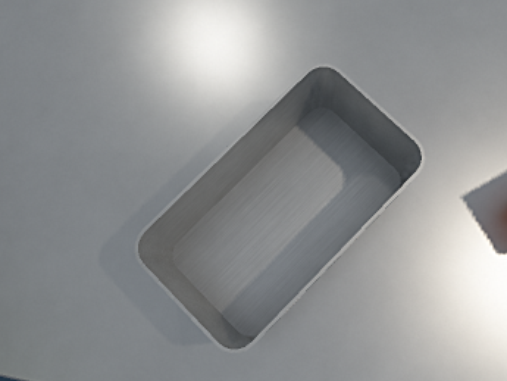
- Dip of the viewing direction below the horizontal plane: 78 deg
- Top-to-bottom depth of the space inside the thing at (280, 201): 85 mm
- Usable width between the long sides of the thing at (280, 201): 100 mm
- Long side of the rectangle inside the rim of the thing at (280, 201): 183 mm
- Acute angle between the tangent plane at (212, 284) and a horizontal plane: 0 deg
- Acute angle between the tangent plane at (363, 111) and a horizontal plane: 90 deg
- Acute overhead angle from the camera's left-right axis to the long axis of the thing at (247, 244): 45 deg
